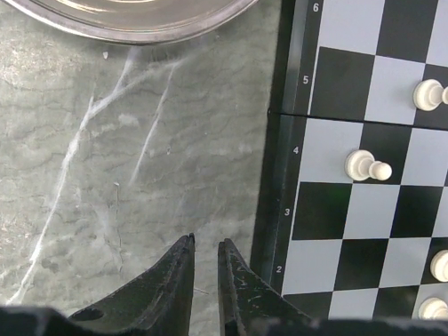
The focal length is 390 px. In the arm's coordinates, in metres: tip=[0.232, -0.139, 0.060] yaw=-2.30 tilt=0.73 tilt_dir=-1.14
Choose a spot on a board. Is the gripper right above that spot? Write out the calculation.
Board: at (281, 188)
Spot straight below the gripper: (176, 211)
Error right in the picture ≈ 0.050 m
Error up in the picture ≈ 0.012 m
Picture right, in the arm's axes = (cos(yaw), sin(yaw)) = (cos(-2.30), sin(-2.30)) = (-0.666, -0.746)
Picture up, in the arm's axes = (-sin(yaw), cos(yaw)) = (0.746, -0.666)
Move = error right × picture right + error up × picture up = 0.050 × (-0.666, -0.746) + 0.012 × (0.746, -0.666) = (-0.024, -0.045) m
Target = tip + move = (0.232, -0.139) + (-0.024, -0.045) = (0.208, -0.184) m
Length of the move = √((-0.024)² + (-0.045)²) = 0.051 m
Lined up (within 0.02 m)? 0.051 ≥ 0.02, so no
